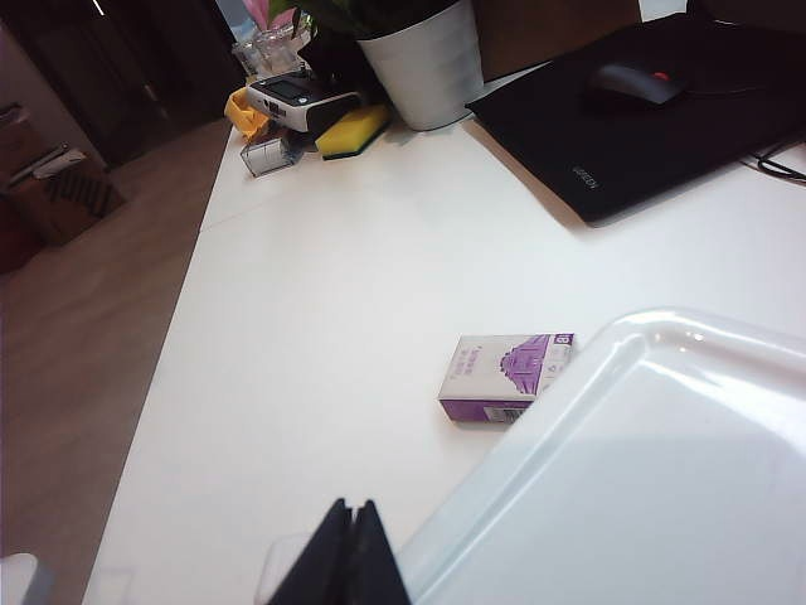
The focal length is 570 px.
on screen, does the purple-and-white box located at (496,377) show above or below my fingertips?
above
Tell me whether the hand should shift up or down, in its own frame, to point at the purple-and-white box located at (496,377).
down
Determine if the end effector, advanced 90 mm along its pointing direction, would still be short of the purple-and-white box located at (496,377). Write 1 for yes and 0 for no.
1
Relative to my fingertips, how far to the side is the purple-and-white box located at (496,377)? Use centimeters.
right 5.6 cm
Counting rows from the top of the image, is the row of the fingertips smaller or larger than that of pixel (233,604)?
smaller
